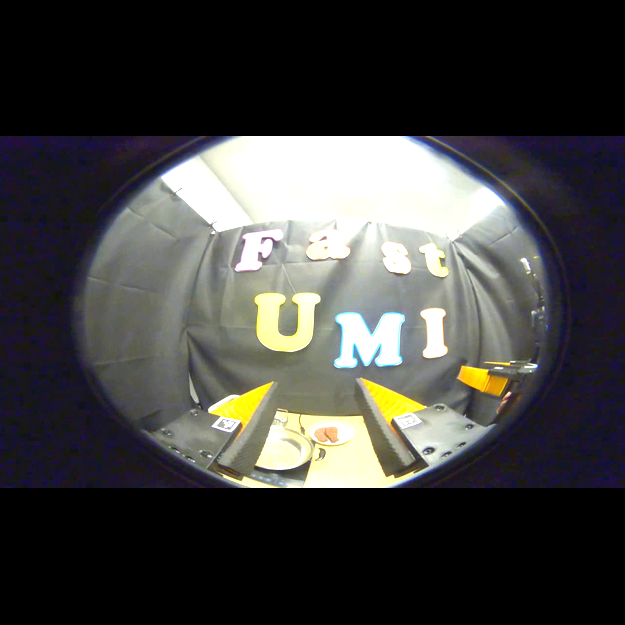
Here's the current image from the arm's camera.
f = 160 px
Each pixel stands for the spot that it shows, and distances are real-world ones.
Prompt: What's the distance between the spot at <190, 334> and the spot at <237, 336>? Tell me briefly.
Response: About 15.0 in.

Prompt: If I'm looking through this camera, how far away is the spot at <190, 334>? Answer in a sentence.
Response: Its depth is about 31.3 in.

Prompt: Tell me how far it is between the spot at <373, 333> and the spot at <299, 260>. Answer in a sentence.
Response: It's about 25.5 in.

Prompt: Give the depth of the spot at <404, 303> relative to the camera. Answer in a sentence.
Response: Its depth is about 30.6 in.

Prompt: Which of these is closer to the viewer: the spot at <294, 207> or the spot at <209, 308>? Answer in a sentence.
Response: The spot at <209, 308> is closest.

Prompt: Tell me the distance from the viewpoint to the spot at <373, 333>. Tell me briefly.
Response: About 29.9 in.

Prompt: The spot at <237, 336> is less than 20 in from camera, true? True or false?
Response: False.

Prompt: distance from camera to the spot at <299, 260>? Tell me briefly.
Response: Looks like 36.0 in.

